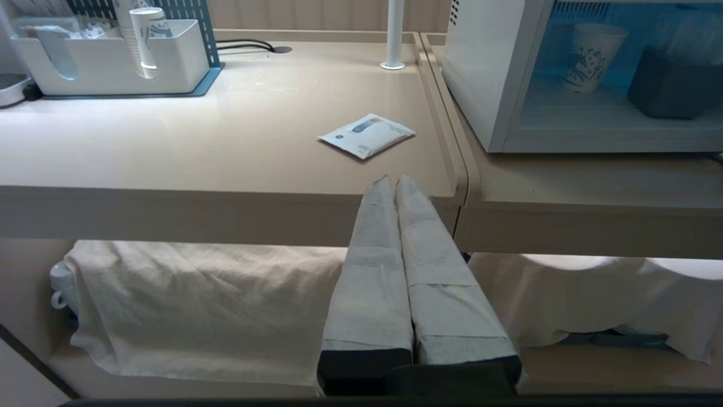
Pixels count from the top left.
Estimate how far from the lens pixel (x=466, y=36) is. 61.0 cm
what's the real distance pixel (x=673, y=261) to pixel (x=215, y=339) 96.1 cm
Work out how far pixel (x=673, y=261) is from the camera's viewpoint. 71.3 cm
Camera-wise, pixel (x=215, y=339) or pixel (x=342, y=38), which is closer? pixel (x=215, y=339)
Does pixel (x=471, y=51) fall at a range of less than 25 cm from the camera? no
